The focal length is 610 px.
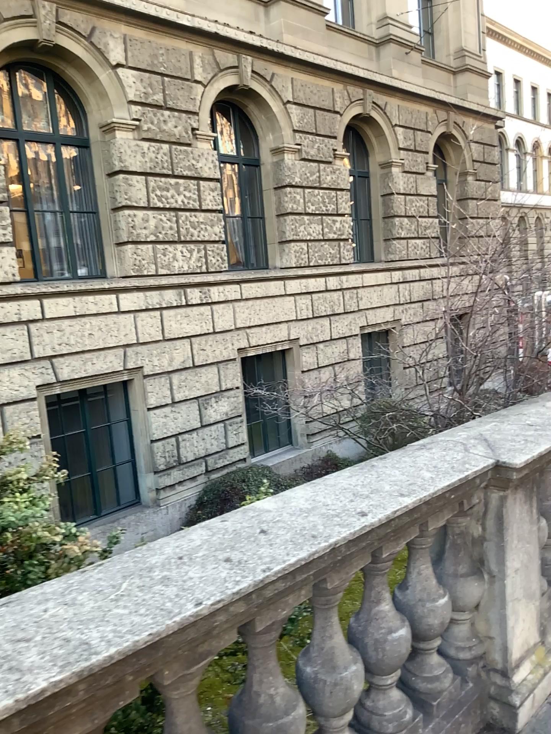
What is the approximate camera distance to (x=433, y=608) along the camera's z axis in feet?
6.83

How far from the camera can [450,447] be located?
7.09ft

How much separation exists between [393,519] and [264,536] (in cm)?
42

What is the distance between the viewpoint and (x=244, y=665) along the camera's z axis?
2.03 meters

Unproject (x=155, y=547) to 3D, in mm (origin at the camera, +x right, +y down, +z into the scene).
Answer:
(-267, 423, 1360)

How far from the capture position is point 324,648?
171 centimetres

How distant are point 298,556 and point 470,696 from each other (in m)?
1.34

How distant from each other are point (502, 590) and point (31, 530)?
168 centimetres

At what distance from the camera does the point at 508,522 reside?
86.3 inches

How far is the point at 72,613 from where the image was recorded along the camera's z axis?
1.10 m

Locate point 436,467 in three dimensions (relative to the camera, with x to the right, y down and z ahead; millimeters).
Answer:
(526, 352, 1971)

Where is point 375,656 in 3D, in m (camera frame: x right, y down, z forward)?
(0.32, 0.93, 1.90)

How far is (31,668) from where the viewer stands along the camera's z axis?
960 mm

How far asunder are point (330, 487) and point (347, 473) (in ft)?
0.57

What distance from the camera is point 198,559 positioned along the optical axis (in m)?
1.30

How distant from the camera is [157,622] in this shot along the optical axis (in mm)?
1088
